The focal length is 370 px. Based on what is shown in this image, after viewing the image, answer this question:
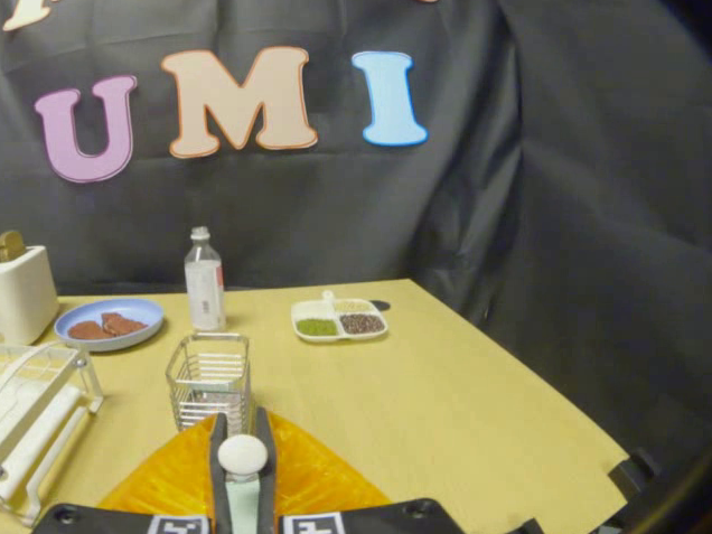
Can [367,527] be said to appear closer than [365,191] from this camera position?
Yes

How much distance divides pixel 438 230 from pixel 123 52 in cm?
97.9

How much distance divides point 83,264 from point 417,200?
2.898ft

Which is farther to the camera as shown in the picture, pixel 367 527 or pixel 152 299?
pixel 152 299

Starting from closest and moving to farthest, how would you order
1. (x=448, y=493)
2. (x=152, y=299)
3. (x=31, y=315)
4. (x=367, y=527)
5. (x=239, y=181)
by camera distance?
(x=367, y=527), (x=448, y=493), (x=31, y=315), (x=152, y=299), (x=239, y=181)

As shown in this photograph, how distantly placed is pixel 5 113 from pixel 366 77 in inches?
38.84

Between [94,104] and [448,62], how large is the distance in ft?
3.113

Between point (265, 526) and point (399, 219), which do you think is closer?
point (265, 526)

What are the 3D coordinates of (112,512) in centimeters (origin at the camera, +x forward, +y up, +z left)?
(5.2, -6.7, 4.9)

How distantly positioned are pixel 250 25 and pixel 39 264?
0.818m

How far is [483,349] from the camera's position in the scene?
55.9cm

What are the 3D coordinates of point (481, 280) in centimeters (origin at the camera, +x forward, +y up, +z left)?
(103.3, -4.2, -37.4)

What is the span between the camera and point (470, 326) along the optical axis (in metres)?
0.633

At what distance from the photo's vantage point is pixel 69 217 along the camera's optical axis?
2.323 ft

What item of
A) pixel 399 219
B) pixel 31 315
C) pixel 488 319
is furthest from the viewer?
pixel 488 319

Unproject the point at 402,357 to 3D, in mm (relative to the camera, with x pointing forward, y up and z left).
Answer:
(545, -155, -77)

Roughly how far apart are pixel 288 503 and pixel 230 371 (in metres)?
0.402

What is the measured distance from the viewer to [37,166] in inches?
25.17

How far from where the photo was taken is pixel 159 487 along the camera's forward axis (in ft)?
0.237

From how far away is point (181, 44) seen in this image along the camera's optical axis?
67.1 cm

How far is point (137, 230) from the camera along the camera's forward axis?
77.2cm

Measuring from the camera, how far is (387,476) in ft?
1.038

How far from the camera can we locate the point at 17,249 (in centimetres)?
46.2
